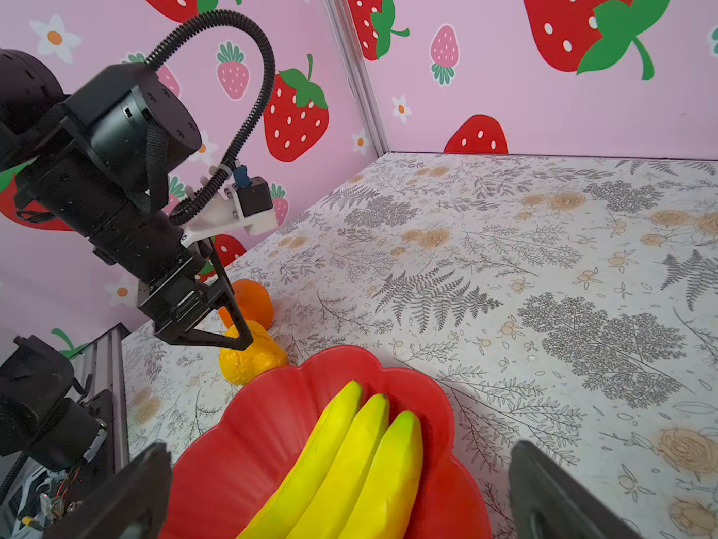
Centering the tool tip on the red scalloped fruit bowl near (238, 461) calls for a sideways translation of 93 millimeters left.
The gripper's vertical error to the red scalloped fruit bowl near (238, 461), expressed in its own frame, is 195 millimeters down.
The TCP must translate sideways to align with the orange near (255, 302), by 120 millimeters left.
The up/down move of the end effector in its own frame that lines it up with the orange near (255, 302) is 163 millimeters down.
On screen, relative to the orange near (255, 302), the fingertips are lower.
